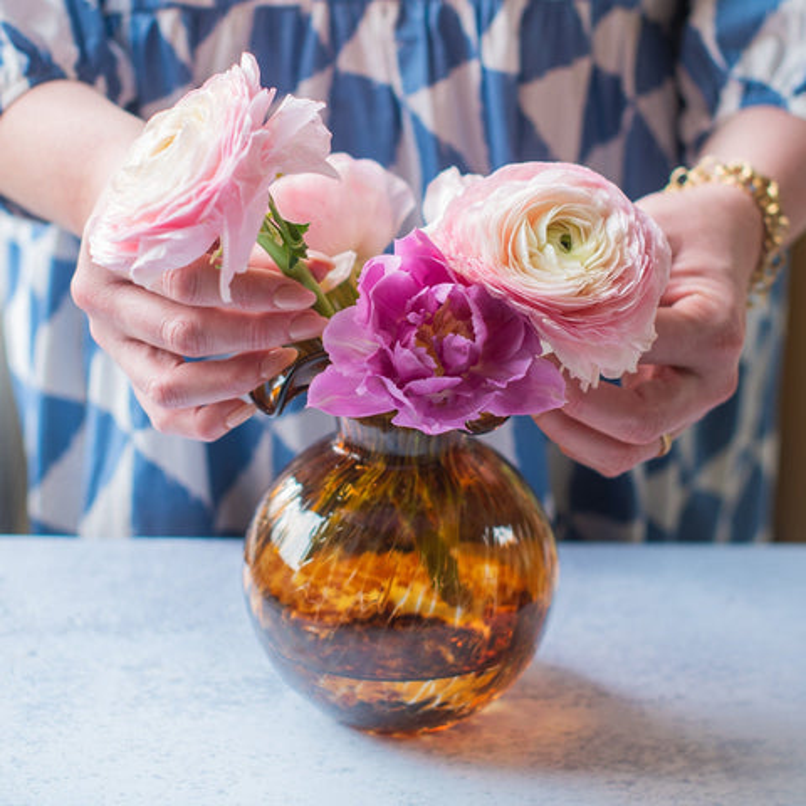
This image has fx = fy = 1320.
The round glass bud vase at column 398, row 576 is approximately 11.1 centimetres in width.
